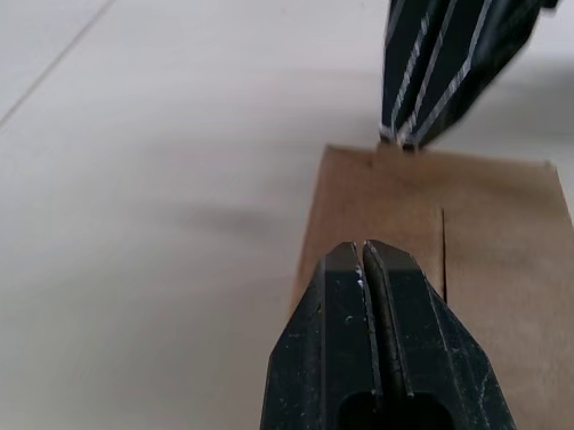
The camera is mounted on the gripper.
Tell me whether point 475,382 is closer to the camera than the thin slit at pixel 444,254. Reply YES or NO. YES
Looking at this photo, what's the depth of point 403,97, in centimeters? Around 9.5 centimeters
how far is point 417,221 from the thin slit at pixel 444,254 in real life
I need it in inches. Around 0.4 inches
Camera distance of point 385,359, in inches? Around 2.4 inches
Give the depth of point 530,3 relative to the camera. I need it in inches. Around 3.5 inches
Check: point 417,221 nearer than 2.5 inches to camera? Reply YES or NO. NO
